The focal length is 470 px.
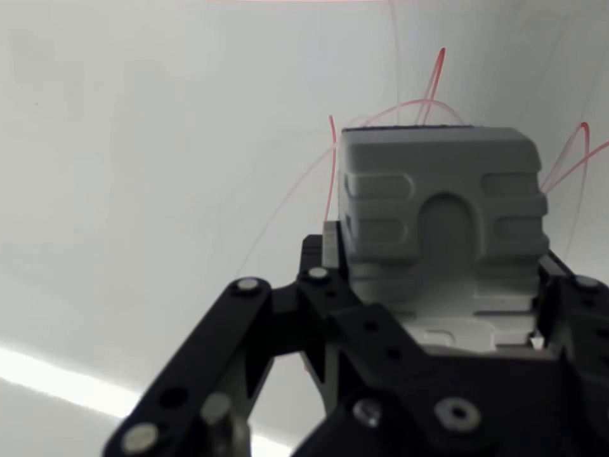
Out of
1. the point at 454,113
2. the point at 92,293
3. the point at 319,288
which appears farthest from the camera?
the point at 92,293

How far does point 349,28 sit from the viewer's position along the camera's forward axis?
0.278 meters

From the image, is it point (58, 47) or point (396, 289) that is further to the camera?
point (58, 47)

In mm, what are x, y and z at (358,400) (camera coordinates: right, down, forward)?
(10, 31, 82)

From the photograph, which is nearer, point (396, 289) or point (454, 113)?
point (396, 289)

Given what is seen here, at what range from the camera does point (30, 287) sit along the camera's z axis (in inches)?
13.62

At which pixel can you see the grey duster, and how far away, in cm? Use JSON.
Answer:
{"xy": [444, 216], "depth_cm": 13.3}

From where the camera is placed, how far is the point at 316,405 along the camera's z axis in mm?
346

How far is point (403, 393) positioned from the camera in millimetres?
77

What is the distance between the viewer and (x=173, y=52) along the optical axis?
0.295 metres

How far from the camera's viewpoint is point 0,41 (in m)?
0.306

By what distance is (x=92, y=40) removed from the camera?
29.9cm

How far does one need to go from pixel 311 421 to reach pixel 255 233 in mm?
152

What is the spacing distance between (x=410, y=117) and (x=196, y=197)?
149mm

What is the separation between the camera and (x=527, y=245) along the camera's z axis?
13.0 centimetres

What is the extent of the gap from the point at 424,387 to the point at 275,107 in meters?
0.243

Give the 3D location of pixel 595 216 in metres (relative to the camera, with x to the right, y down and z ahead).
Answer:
(0.179, -0.007, 0.280)

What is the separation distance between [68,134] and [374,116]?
20.3 cm
